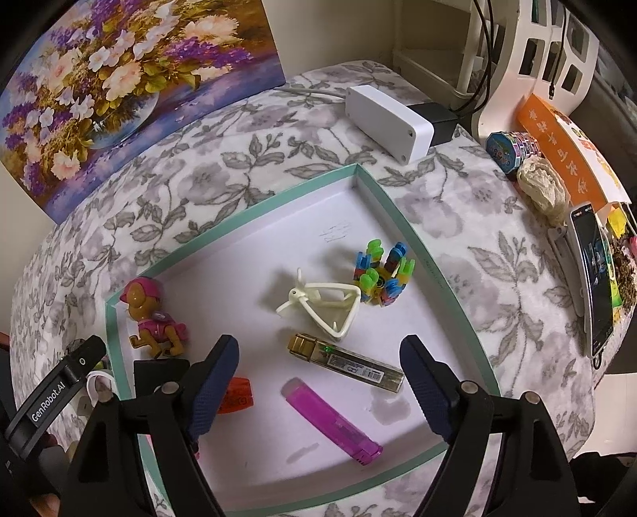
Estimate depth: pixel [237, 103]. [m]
Approximately 0.314 metres.
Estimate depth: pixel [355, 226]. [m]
Approximately 0.209 metres.
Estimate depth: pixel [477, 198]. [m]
Approximately 0.208 metres.
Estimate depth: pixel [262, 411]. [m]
Approximately 0.166 metres.
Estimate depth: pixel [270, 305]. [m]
Approximately 0.195 metres.
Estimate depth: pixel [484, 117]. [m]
Approximately 0.215 metres.
